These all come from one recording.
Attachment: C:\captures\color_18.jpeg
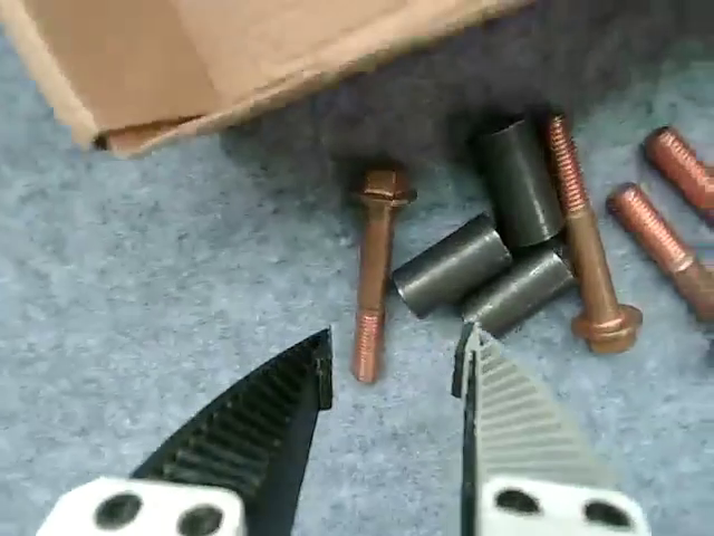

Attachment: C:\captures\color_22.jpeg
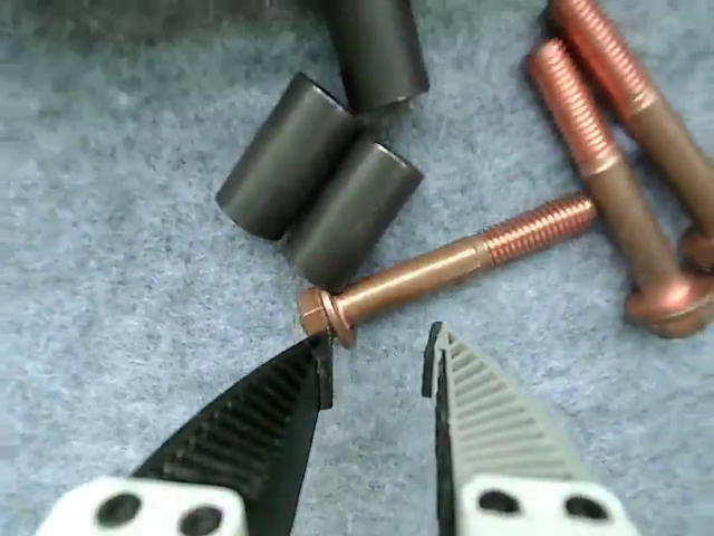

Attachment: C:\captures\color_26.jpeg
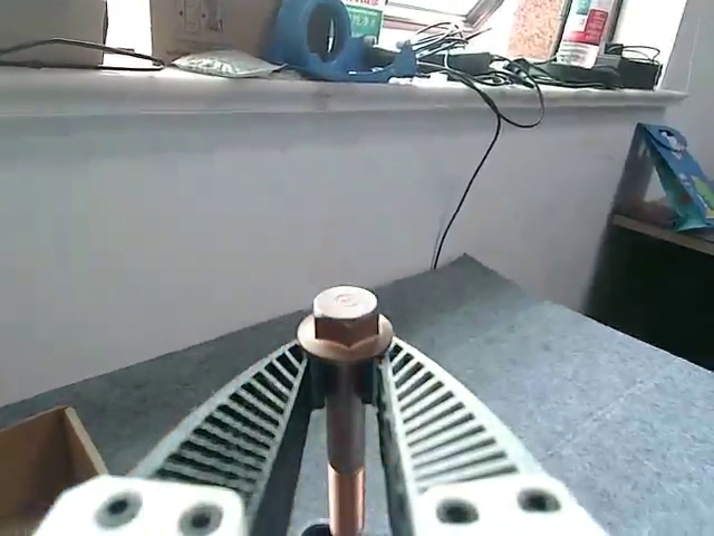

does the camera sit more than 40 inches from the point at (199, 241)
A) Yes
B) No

B)

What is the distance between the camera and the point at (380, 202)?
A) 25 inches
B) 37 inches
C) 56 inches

A)

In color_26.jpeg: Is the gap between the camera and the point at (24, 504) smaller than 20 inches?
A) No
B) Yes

B)

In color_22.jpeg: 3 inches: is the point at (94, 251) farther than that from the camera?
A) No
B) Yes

B)

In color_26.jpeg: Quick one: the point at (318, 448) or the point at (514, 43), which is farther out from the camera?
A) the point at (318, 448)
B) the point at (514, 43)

B)

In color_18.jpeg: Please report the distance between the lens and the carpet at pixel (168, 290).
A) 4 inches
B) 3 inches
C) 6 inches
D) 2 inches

C)

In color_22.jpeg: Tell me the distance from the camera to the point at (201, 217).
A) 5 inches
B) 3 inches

A)

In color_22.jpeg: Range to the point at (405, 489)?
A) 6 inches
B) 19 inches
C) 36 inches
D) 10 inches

A)

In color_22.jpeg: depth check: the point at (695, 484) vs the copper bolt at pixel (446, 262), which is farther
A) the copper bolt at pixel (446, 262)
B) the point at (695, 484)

B)

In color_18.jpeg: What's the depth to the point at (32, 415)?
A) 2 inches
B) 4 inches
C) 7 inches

C)

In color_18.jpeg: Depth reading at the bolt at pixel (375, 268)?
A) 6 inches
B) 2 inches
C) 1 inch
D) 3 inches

A)

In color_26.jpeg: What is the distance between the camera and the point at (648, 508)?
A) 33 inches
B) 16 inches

B)

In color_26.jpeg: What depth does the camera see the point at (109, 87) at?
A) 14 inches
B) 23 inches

A)

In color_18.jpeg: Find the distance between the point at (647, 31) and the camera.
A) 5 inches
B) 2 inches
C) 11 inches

A)

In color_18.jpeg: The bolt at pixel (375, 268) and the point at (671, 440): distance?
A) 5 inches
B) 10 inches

A)

